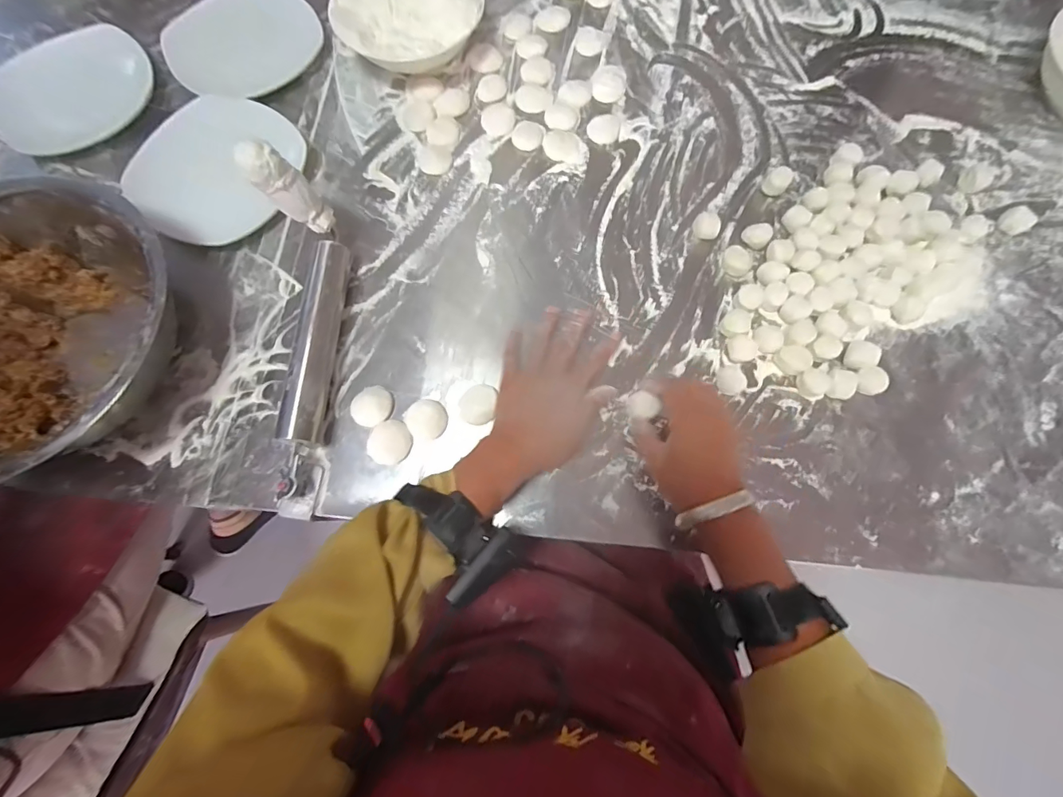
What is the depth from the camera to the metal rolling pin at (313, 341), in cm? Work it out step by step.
Opposite edges: (336, 241), (297, 443)
Actual span parallel to the image plane ≈ 20.0 cm
Span in pixels = √((336 − 297)² + (443 − 241)²) = 206 px
Focal length ≈ 450 px
Distance from the camera = focal length × actual span / span in pixels = 450 × 20.0 / 206 = 43.7 cm
